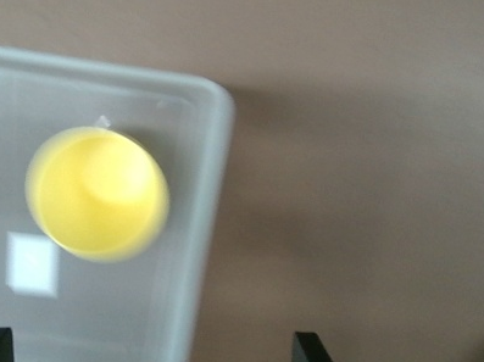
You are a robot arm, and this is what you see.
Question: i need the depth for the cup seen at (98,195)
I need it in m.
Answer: About 0.361 m.

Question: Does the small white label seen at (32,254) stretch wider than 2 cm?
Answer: Yes.

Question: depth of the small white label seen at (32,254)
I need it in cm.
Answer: About 37.2 cm.

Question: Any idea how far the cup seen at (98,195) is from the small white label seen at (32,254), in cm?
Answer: About 7.2 cm.

